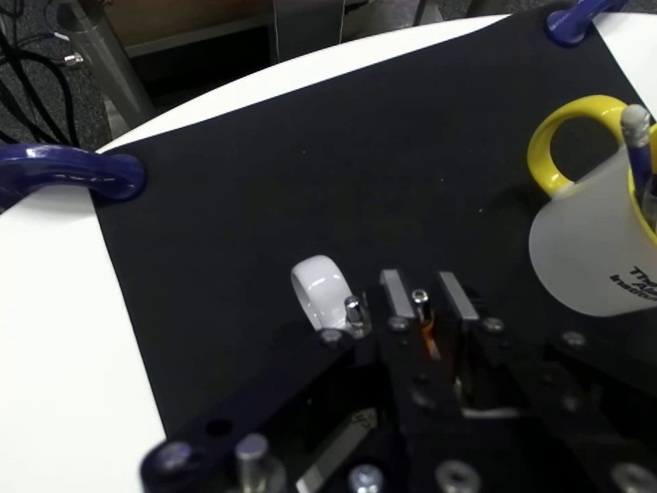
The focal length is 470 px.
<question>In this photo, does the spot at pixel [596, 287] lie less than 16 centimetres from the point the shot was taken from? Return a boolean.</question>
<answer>false</answer>
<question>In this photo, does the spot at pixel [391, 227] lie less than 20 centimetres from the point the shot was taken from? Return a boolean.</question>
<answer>false</answer>
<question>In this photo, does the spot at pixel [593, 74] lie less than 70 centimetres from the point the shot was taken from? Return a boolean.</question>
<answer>true</answer>
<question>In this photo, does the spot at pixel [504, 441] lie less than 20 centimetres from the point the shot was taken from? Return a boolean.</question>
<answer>true</answer>
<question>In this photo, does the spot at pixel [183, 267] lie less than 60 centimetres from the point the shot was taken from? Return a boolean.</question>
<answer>true</answer>
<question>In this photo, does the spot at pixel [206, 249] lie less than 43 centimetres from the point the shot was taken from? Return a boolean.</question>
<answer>true</answer>
